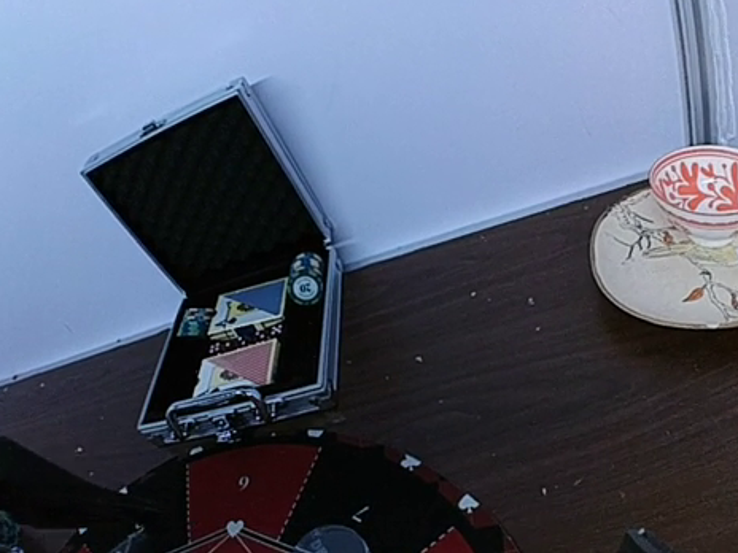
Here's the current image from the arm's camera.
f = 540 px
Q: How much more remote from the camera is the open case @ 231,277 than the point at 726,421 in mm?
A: 320mm
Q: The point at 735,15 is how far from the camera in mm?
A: 380mm
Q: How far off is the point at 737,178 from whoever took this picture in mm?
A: 411mm
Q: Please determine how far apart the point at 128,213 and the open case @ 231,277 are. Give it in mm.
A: 144mm
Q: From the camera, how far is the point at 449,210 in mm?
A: 596mm
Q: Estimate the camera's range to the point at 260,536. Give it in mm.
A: 381mm
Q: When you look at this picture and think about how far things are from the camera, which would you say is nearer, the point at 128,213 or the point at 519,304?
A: the point at 519,304
